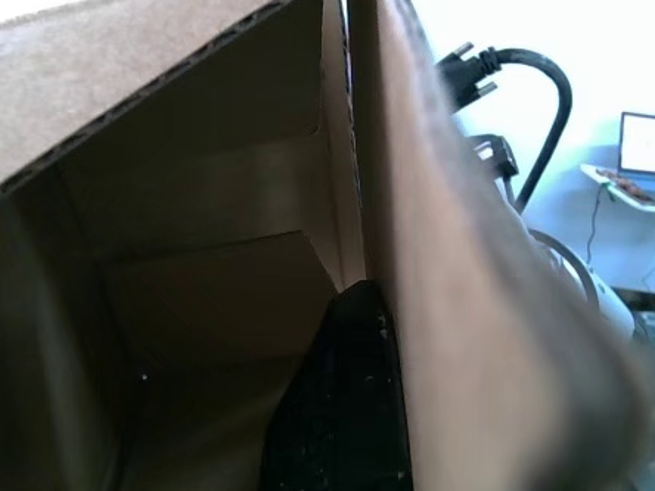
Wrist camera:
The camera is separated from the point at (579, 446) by 3.8cm.
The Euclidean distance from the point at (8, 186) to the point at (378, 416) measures 4.3cm.
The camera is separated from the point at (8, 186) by 5.0cm.
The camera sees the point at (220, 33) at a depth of 5.2cm.
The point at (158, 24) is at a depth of 5.3cm.
